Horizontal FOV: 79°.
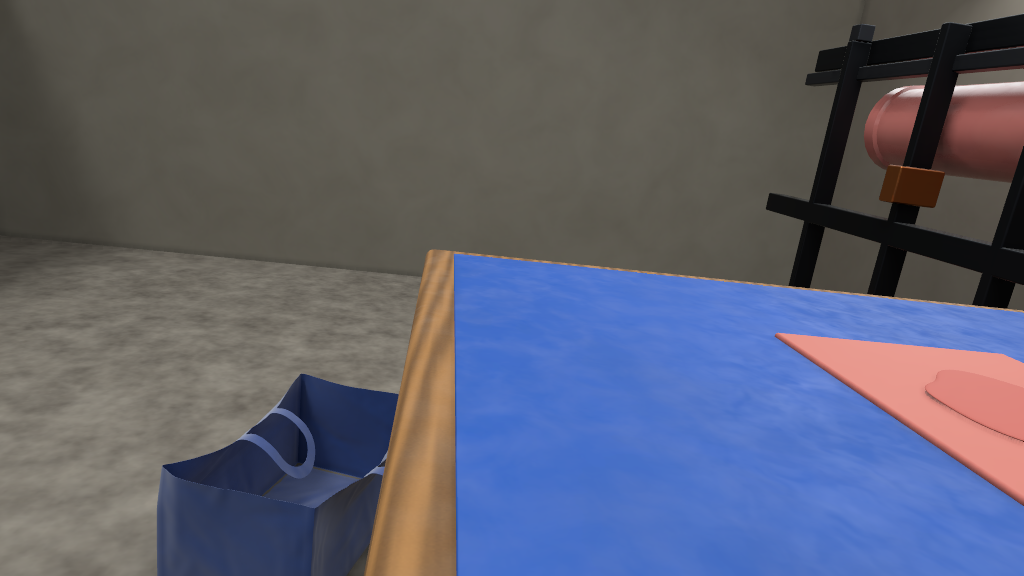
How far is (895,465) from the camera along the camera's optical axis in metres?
0.417

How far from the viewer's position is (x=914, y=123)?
6.598 ft

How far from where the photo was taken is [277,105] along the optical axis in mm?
3452

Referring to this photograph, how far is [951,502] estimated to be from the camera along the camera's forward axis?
1.240 ft

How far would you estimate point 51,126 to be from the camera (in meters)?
3.375

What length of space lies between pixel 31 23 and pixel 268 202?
4.748ft

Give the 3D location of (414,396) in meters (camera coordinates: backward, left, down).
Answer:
(-0.433, 0.068, 0.075)

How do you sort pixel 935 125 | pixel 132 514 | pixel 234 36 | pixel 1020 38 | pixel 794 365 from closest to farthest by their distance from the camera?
1. pixel 794 365
2. pixel 132 514
3. pixel 1020 38
4. pixel 935 125
5. pixel 234 36

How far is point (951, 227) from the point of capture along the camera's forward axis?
9.281 feet

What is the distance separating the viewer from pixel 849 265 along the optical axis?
3.505 metres

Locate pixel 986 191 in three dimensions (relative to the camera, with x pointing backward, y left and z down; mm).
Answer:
(-2664, -2024, -412)

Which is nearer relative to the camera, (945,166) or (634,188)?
(945,166)

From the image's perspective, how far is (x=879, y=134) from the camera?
2308mm

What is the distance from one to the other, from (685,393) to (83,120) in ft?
12.862

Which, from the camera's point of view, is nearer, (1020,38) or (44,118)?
(1020,38)

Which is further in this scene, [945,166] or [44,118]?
[44,118]

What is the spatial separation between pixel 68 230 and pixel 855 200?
4435 mm

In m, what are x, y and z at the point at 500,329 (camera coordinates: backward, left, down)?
(-0.588, 0.011, 0.039)

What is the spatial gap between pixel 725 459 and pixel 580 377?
5.33 inches

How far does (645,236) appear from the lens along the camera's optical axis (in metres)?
3.841

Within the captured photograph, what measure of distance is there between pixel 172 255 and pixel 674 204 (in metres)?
2.946

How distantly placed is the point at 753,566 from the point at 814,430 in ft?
0.636

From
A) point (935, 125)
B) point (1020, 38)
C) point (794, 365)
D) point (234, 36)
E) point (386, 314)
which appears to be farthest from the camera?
point (234, 36)
